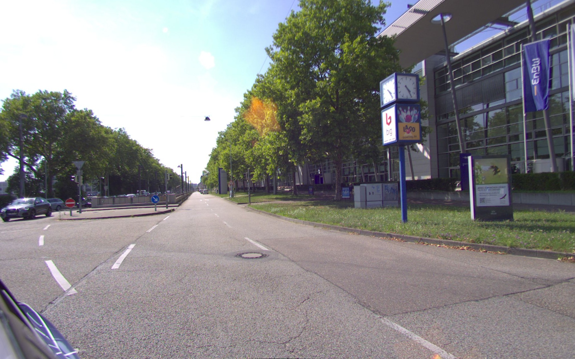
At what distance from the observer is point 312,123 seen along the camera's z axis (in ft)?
63.8

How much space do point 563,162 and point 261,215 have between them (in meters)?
28.1

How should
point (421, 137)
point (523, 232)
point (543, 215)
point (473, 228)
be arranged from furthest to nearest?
point (543, 215), point (421, 137), point (473, 228), point (523, 232)

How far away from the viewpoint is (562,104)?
30.4m

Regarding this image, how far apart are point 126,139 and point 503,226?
83.8m

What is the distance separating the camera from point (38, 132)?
41956 mm

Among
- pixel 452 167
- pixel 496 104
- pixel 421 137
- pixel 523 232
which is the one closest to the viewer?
pixel 523 232

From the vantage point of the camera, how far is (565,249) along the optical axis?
6.48 metres

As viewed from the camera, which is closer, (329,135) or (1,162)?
(329,135)

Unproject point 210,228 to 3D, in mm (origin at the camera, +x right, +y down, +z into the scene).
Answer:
(-3020, 2032, 12441)

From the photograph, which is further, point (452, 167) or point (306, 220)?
point (452, 167)

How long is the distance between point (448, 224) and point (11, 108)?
2116 inches

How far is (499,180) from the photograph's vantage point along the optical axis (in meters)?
10.9

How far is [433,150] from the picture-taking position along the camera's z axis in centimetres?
4100

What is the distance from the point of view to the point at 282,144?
915 inches

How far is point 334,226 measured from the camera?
11.3 m

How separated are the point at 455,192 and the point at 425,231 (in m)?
17.2

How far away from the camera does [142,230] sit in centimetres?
1237

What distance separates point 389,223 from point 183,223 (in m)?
10.2

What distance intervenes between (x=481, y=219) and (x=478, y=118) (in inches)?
1227

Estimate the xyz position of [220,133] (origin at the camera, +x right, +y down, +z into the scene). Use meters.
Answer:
(-15.83, -11.08, 75.27)

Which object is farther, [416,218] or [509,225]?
[416,218]

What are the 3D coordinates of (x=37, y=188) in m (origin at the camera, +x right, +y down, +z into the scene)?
(-35.04, 1.43, 42.70)
